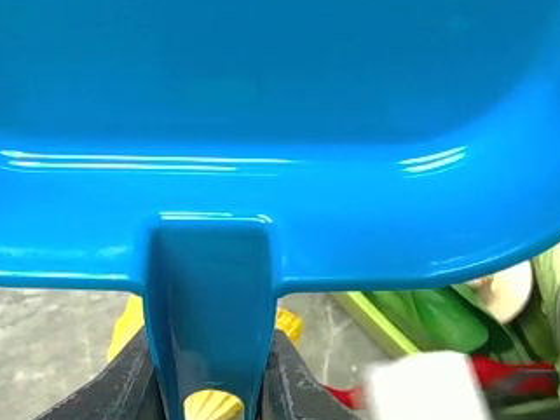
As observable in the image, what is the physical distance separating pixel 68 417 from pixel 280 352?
1.75 inches

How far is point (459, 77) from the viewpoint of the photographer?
0.104 metres

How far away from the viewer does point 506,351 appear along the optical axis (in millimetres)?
500

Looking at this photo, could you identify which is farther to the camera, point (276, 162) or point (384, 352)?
point (384, 352)

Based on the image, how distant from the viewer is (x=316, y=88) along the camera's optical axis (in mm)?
105

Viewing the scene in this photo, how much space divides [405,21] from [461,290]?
41.6 centimetres

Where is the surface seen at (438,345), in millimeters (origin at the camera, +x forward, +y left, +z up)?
(469, -109, -94)

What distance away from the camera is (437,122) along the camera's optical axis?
0.355ft

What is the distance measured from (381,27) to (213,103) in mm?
27

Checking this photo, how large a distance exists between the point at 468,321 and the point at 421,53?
0.403 meters

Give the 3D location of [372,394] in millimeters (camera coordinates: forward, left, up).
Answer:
(291, -40, -80)

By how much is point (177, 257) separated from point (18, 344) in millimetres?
501

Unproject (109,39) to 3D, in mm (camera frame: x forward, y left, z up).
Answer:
(99, 25, 24)

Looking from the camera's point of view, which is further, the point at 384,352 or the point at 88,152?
the point at 384,352

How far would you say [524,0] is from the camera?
97 millimetres

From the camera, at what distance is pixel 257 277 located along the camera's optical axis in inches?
4.10

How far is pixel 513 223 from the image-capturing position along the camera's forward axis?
0.098 metres

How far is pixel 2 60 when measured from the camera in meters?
0.100

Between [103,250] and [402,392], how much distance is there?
0.217 meters

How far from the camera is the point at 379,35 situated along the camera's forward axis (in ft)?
0.327
